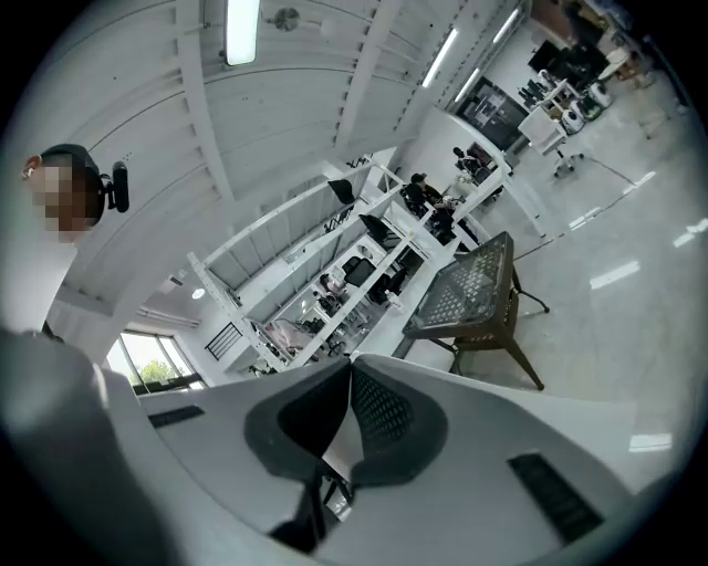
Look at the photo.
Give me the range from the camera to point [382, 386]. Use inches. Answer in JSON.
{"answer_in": 3.0}

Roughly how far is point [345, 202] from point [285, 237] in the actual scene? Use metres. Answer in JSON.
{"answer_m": 0.593}

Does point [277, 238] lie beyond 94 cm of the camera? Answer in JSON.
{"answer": true}

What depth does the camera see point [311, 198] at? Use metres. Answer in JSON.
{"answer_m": 1.230}

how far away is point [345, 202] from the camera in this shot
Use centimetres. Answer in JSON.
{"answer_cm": 126.1}

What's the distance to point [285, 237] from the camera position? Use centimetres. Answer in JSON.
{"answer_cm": 137.8}

